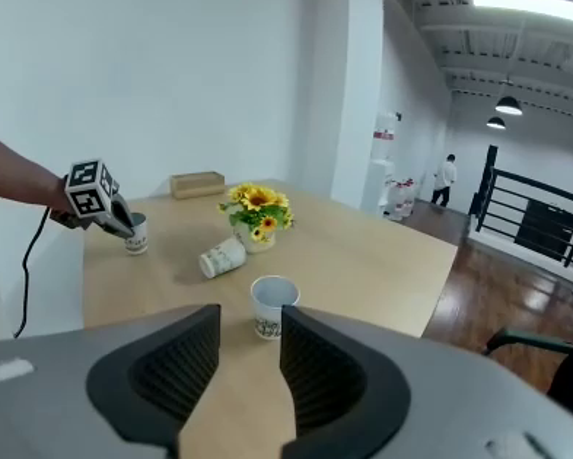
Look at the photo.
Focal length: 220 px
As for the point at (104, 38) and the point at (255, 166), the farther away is the point at (255, 166).
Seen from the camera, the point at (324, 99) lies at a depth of 1.26 m.
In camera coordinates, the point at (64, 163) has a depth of 0.54 m.
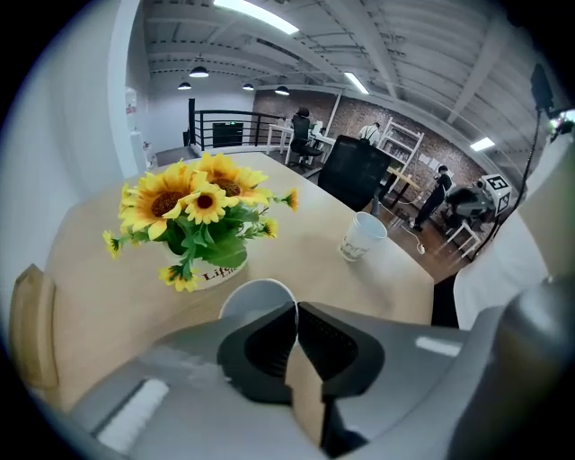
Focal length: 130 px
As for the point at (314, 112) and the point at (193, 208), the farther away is the point at (314, 112).
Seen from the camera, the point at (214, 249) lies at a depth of 0.13 m.
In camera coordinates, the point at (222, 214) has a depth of 0.10 m.
